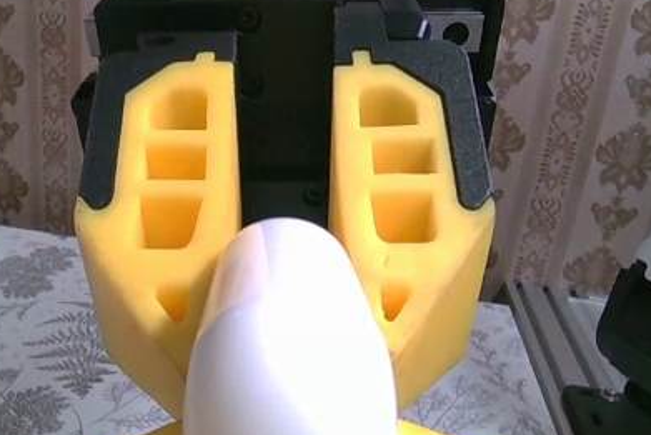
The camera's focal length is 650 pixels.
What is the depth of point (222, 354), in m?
0.06
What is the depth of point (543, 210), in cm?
69.6
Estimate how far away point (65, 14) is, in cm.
71.8
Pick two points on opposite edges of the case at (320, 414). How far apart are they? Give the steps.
True span ≈ 2.1 cm
Edge pixels: (184, 421), (397, 411)
Span in the image = √((397 - 184)² + (421 - 411)²) = 213 px
